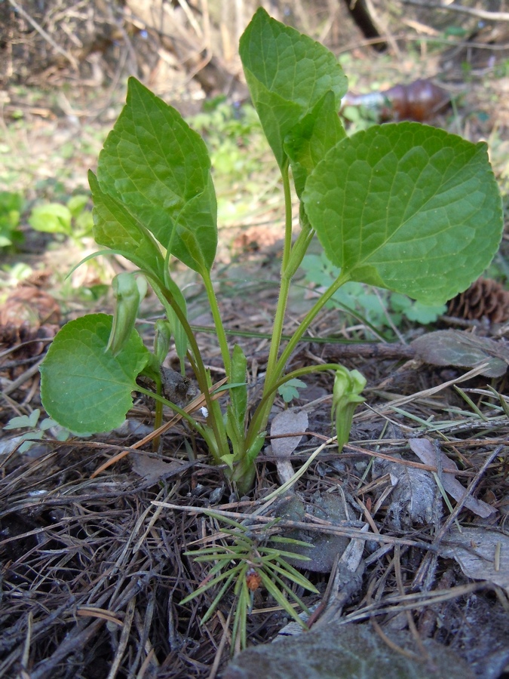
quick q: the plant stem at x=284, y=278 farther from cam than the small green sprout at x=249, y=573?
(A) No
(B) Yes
(B)
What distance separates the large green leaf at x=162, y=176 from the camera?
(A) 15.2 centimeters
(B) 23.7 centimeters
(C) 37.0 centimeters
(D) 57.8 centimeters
(A)
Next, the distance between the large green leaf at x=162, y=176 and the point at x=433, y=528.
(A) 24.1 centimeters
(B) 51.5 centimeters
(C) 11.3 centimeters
(C)
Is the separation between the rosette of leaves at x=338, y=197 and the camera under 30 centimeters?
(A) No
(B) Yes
(B)
